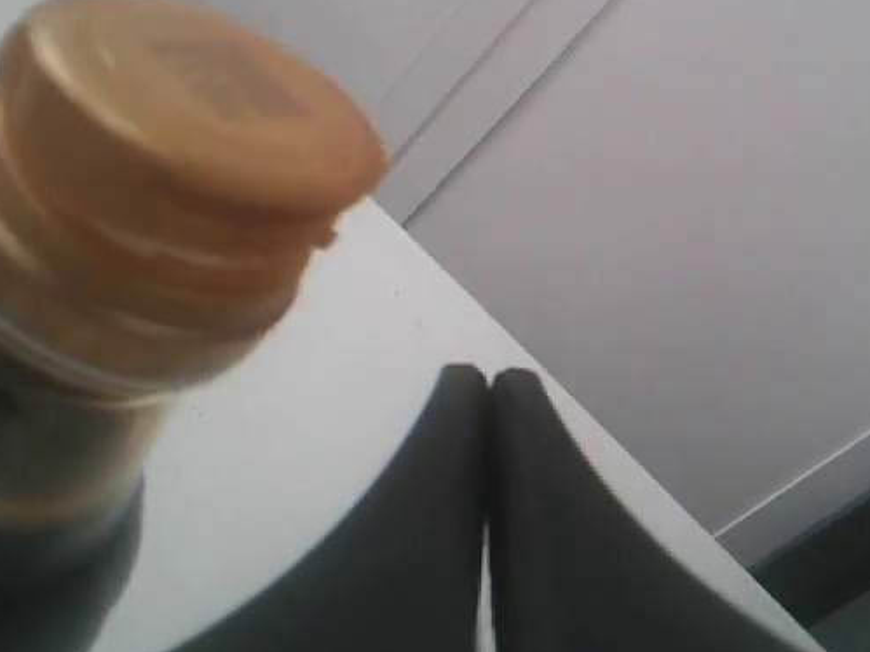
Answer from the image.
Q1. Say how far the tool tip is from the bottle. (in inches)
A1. 2.1

